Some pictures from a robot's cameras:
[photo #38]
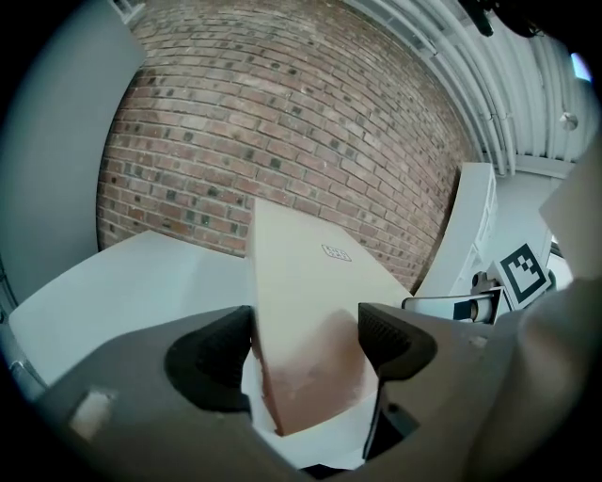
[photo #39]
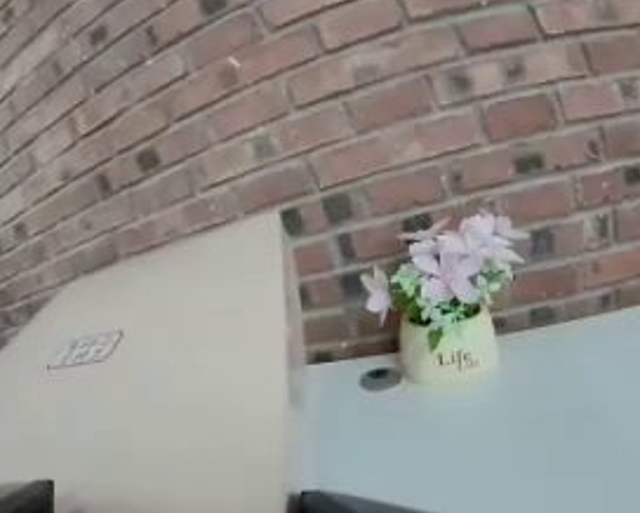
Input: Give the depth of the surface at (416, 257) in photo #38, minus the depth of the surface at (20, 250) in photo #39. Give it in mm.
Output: 322 mm
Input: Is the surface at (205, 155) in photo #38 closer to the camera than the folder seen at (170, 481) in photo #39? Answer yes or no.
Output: No
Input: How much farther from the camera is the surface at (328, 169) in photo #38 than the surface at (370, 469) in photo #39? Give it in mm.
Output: 219 mm
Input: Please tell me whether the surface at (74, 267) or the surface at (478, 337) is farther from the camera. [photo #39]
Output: The surface at (74, 267)
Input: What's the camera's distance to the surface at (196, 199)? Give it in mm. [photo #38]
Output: Approx. 458 mm
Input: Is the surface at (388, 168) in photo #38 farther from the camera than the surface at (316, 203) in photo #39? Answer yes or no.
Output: Yes
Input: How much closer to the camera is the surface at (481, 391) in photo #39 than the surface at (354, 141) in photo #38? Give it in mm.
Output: 118 mm
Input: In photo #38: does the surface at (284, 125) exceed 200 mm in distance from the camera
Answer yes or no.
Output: Yes
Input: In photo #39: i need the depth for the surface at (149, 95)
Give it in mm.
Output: Approx. 506 mm
